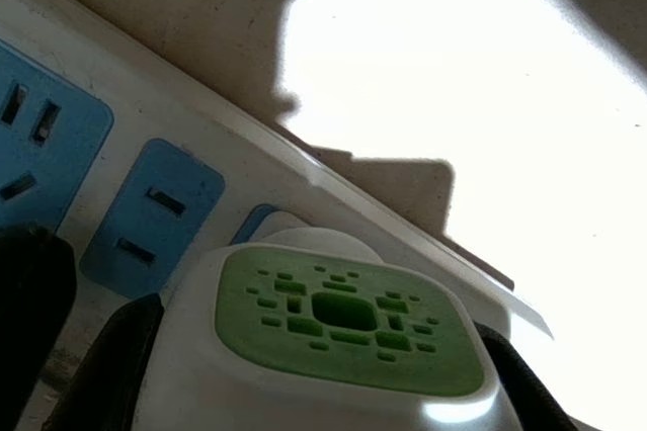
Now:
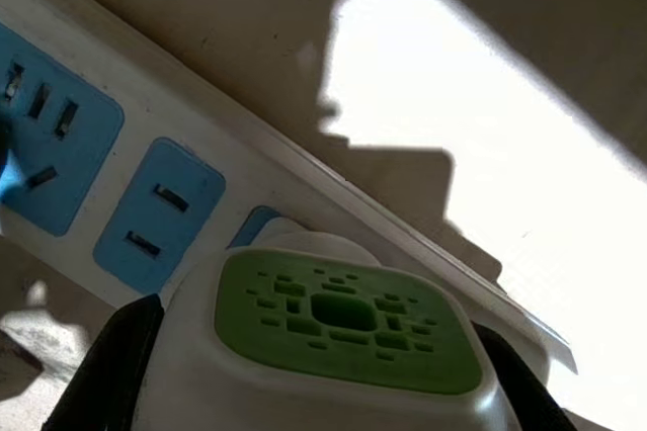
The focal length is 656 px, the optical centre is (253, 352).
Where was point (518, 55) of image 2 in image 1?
[603, 29]
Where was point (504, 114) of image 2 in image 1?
[583, 98]
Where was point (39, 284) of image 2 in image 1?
hidden
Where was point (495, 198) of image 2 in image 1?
[565, 193]
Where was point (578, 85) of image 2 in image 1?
out of view
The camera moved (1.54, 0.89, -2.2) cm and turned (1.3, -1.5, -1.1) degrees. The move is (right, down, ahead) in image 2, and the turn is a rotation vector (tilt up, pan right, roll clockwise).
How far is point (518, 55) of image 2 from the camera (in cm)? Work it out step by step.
In image 1: (603, 29)
Lens distortion: small
With the camera's turn undone = (603, 29) rotated by (-1.3, 1.5, 1.1) degrees = (627, 50)
Parallax in x = 627 - 518 = 109 px
Pixels from centre = 627 - 253 = 374 px
Depth = (focal length × move right - pixels from centre × move ahead) / parallax = (656 × 1.54 - 374 × (-2.2)) / 109 = (1010.24 - (-822.8)) / 109 = 1833.04 / 109 = 16.8 cm
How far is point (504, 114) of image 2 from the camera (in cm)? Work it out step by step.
In image 1: (583, 98)
Lens distortion: small
With the camera's turn undone = (583, 98) rotated by (-1.3, 1.5, 1.1) degrees = (607, 118)
Parallax in x = 607 - 504 = 103 px
Pixels from centre = 607 - 253 = 354 px
Depth = (focal length × move right - pixels from centre × move ahead) / parallax = (656 × 1.54 - 354 × (-2.2)) / 103 = (1010.24 - (-778.8)) / 103 = 1789.04 / 103 = 17.4 cm
